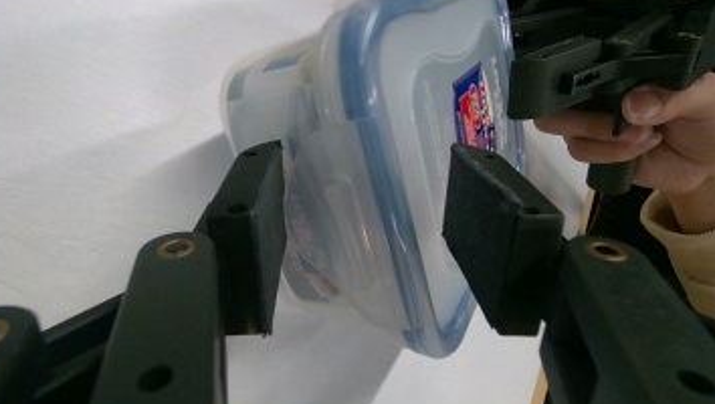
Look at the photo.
**Find which of the spot at [25, 67] and the spot at [178, 31] lies farther from the camera.
a: the spot at [25, 67]
b: the spot at [178, 31]**
b

**Compute the norm of the vector from the spot at [25, 67] to the spot at [564, 364].
a: 14.2 centimetres
b: 22.0 centimetres**
a

**Which of the spot at [324, 318] and the spot at [564, 364] is at the greater distance from the camera?
a: the spot at [324, 318]
b: the spot at [564, 364]**
a

**For the spot at [681, 328] and the spot at [362, 334], whose distance to the camera is larger?
a: the spot at [362, 334]
b: the spot at [681, 328]**
a

**What's the distance between the spot at [178, 31] and the spot at [425, 398]?
a: 28.1 centimetres
b: 16.1 centimetres**
b

**What depth would a depth sensor at the camera report for the spot at [425, 398]?
a: 8.0 centimetres
b: 16.5 centimetres**
b

**how far is the spot at [324, 318] from the spot at [681, 328] in real life
a: 3.1 centimetres
b: 10.5 centimetres
c: 1.7 centimetres
d: 5.7 centimetres**
b

